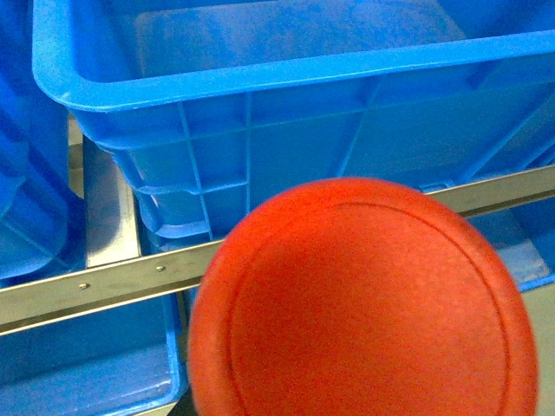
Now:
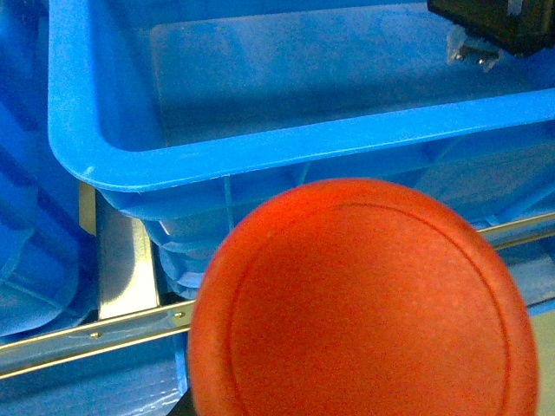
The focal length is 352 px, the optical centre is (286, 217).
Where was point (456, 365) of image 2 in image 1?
moved
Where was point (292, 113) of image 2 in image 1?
hidden
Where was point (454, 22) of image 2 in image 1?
moved
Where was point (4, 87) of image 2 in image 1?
out of view
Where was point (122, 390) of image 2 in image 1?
[118, 373]
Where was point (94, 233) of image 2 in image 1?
[82, 196]
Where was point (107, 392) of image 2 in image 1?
[103, 375]
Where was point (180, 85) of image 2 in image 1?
[164, 66]
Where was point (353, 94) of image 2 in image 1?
hidden
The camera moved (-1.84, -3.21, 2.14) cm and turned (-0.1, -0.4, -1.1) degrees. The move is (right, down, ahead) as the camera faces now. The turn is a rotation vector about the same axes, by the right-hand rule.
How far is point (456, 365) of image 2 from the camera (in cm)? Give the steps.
In image 1: it moved, so can't triangulate
Depth by eye ≈ 6.8 cm
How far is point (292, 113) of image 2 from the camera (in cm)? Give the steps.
In image 1: hidden, so can't triangulate
Depth by eye ≈ 34.9 cm
